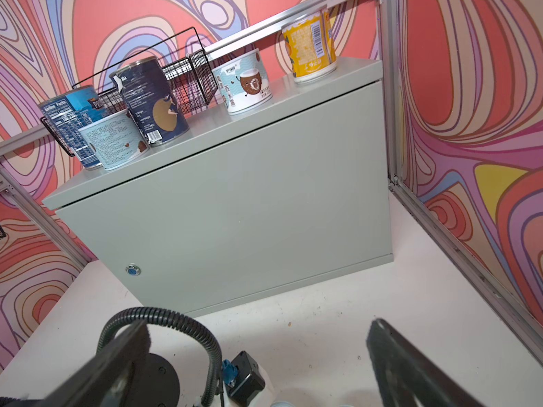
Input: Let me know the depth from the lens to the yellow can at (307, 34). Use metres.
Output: About 0.305 metres.
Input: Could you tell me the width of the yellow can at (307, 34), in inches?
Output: 2.5 inches, roughly.
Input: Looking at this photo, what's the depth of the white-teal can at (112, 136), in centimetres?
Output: 33.4 centimetres from the camera.
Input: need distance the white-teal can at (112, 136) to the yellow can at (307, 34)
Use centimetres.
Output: Roughly 30.1 centimetres in a straight line.
